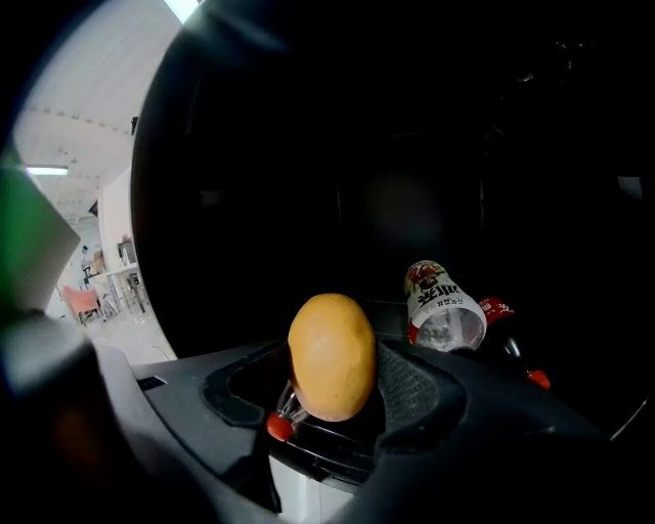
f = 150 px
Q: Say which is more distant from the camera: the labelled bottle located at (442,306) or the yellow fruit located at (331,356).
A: The labelled bottle, I'd say.
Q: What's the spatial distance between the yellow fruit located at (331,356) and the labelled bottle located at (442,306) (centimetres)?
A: They're about 12.4 centimeters apart.
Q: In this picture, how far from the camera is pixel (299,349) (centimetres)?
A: About 8.7 centimeters from the camera.
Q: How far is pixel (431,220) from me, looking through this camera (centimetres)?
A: 26.5 centimeters.
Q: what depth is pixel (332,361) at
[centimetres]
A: 7.9 centimeters or so.
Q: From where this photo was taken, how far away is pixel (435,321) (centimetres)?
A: Estimated at 13.4 centimeters.
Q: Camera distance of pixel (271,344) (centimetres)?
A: 8.1 centimeters.
